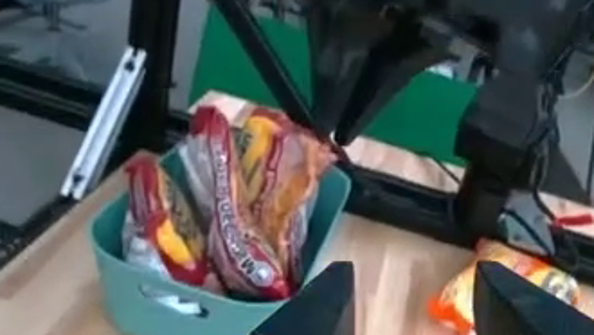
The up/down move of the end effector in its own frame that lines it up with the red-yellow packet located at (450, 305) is 20.3 cm down.
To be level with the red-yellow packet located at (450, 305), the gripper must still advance 33.8 cm.
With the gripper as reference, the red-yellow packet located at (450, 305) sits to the right.
